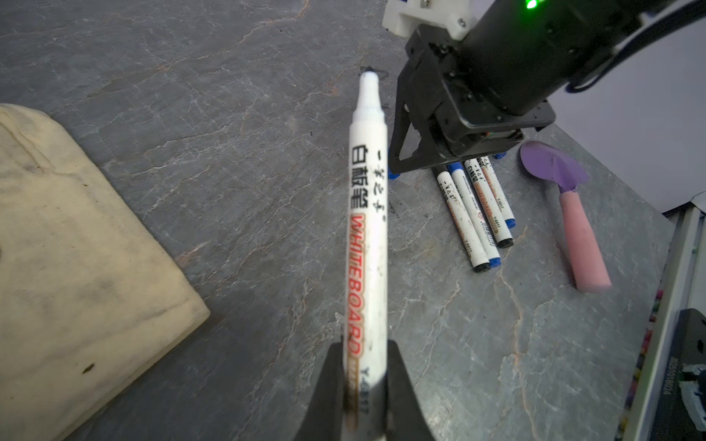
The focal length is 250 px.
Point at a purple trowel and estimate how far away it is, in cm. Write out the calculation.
Location: (548, 162)
Edge pixels: (544, 143), (608, 289)
Size in pixels = √((608 - 544)² + (289 - 143)²) = 159 px
Real size ≈ 18.4 cm
Distance = focal length · real size / size in pixels = 250 · 18.4 / 159 = 28.9 cm
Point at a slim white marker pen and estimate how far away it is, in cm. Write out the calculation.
Location: (368, 426)
Edge pixels: (347, 255), (386, 256)
Size in pixels = √((386 - 347)² + (256 - 255)²) = 39 px
Real size ≈ 1.1 cm
Distance = focal length · real size / size in pixels = 250 · 1.1 / 39 = 7.1 cm
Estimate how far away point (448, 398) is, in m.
0.18
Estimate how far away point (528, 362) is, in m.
0.20
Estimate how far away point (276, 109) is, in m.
0.27
